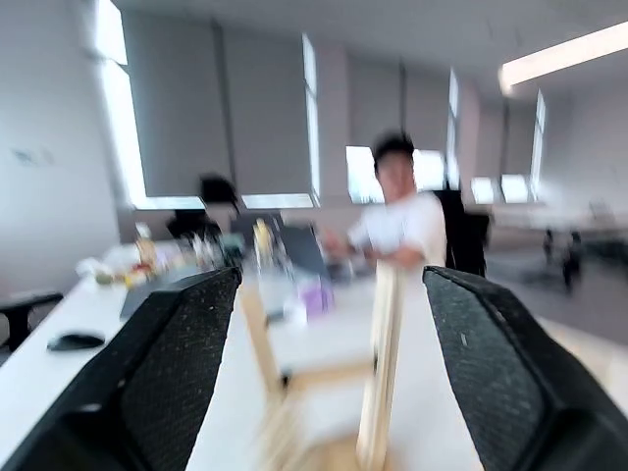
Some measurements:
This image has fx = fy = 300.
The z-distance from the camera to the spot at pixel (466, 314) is 2.8 in.
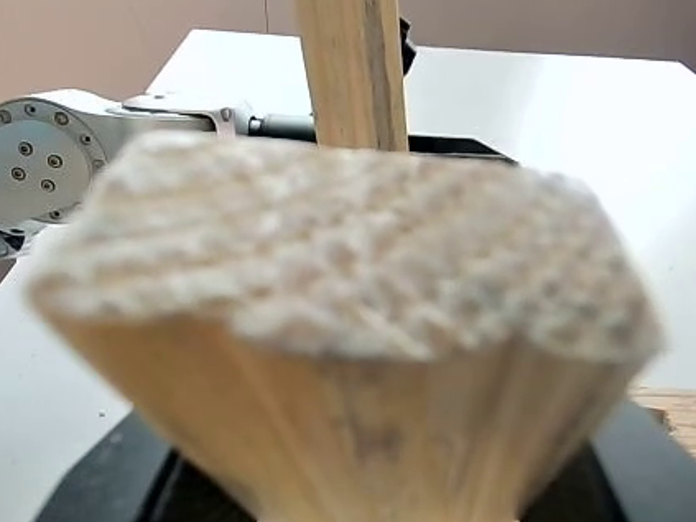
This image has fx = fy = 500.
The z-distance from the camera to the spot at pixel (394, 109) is 5.2 in.
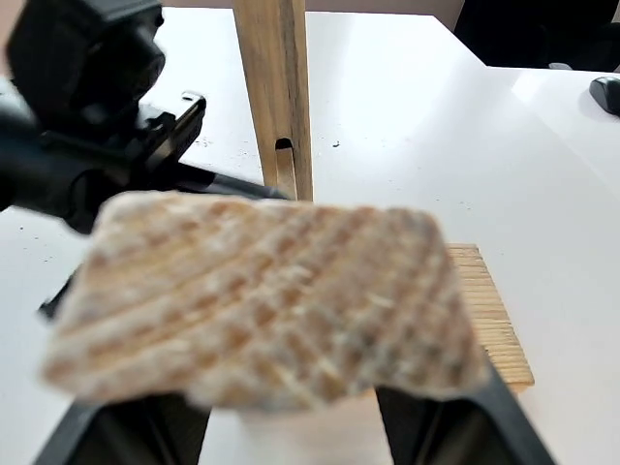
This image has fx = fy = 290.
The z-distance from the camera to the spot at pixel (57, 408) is 8.6 in.
